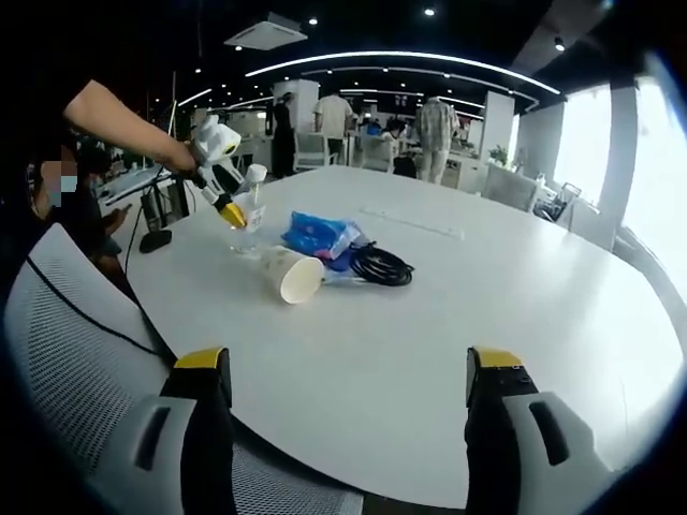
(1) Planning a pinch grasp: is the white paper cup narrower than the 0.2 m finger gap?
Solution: Yes
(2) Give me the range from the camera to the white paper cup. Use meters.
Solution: ~0.305 m
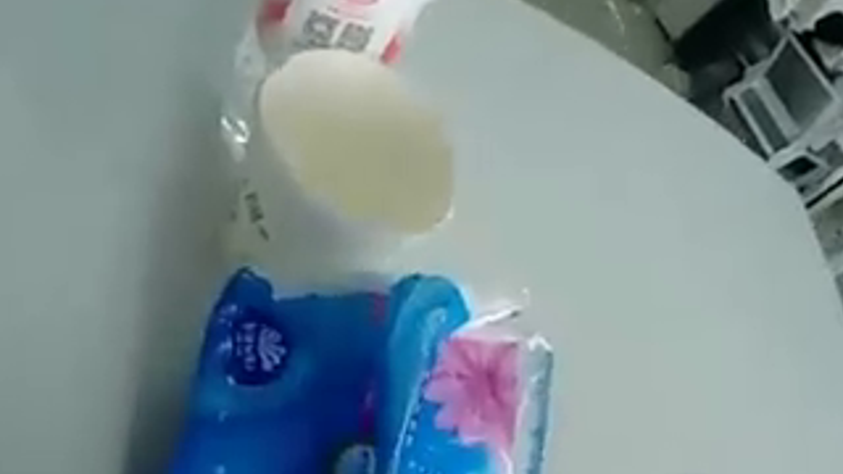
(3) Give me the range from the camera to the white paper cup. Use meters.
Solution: ~0.165 m
